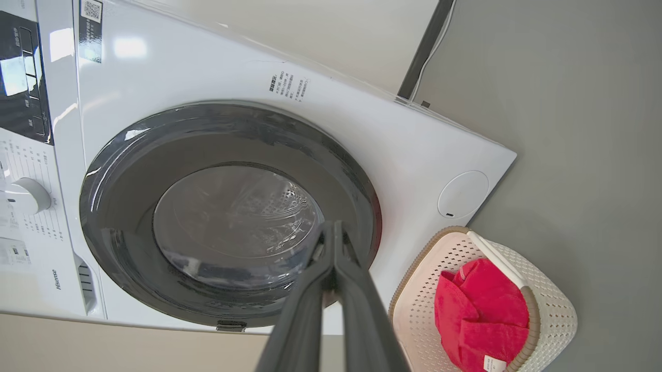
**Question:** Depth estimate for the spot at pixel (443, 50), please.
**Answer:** 32.5 in.

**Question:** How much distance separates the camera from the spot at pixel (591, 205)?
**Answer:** 15.0 in.

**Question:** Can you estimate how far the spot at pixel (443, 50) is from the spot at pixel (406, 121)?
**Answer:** 23.5 in.

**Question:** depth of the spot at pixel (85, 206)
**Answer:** 14.5 in.

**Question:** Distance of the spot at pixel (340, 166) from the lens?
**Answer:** 16.2 in.

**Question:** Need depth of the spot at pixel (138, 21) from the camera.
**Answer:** 11.8 in.

